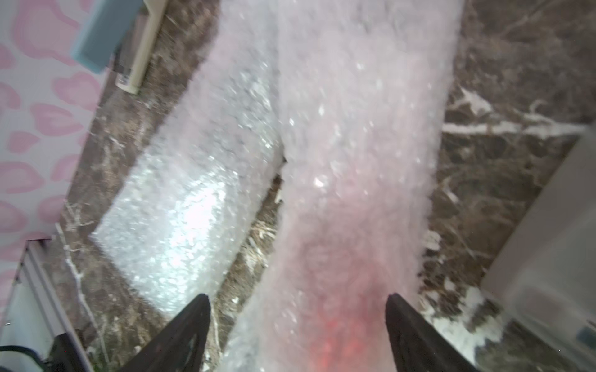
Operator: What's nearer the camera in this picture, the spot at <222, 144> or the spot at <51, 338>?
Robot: spot at <222, 144>
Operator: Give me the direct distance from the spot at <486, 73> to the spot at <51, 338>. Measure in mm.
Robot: 602
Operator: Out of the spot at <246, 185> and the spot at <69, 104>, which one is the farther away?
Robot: spot at <69, 104>
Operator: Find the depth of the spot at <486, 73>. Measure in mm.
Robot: 128
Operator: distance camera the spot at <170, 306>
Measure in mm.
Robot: 161
